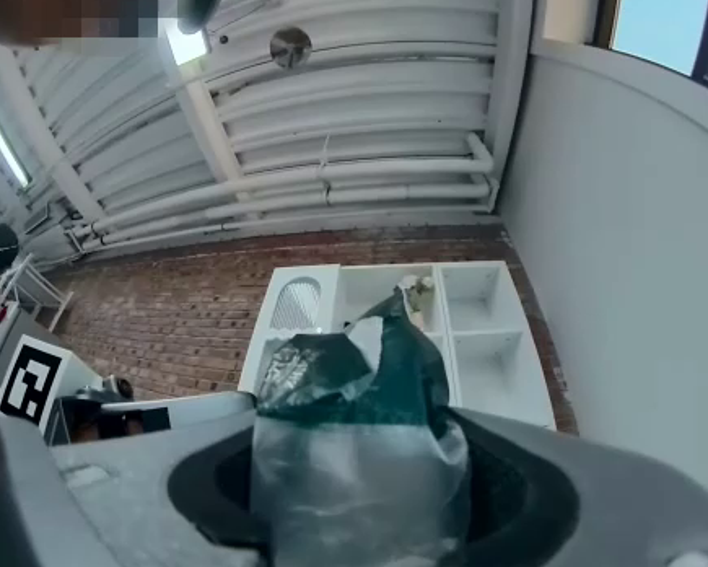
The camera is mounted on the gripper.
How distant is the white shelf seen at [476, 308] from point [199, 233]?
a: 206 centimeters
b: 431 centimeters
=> a
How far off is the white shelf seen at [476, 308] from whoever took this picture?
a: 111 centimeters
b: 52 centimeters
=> a
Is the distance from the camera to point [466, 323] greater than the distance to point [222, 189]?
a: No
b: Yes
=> a
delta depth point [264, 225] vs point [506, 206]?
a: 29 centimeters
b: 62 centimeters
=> a
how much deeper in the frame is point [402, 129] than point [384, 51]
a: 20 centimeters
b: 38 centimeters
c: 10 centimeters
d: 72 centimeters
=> b
